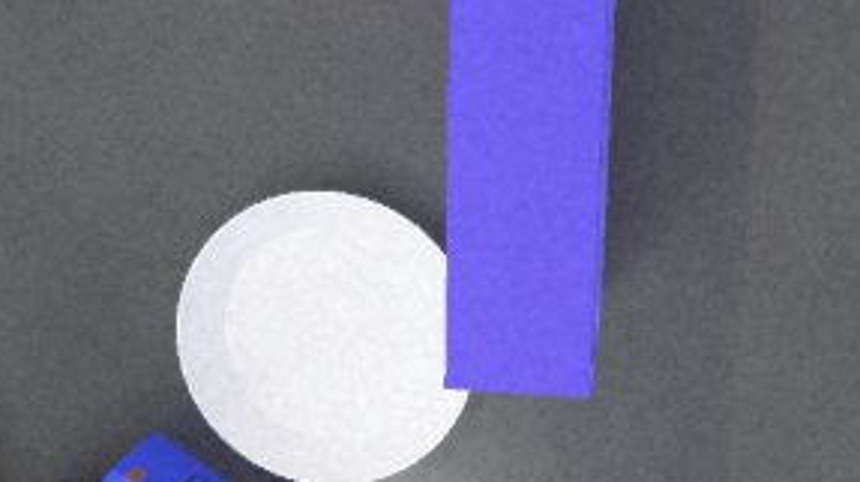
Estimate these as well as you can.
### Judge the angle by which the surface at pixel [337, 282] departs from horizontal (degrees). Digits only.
0

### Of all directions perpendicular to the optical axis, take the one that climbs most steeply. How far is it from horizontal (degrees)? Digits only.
14

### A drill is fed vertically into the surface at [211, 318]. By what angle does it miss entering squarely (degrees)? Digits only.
37

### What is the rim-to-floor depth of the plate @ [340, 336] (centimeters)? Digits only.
1.4

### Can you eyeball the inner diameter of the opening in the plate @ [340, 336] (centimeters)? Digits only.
13.6

